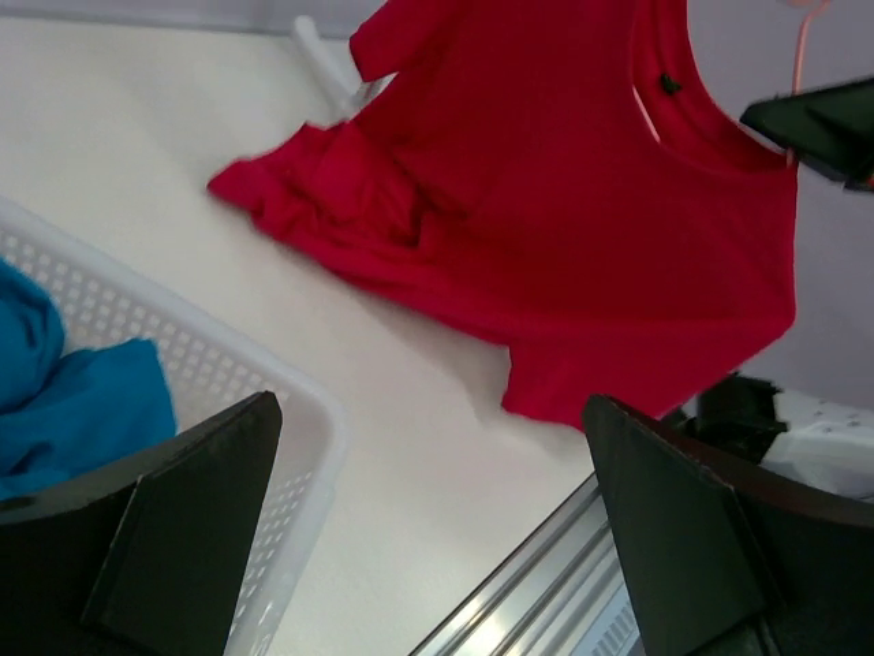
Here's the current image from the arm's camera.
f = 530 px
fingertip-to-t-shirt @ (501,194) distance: 383 mm
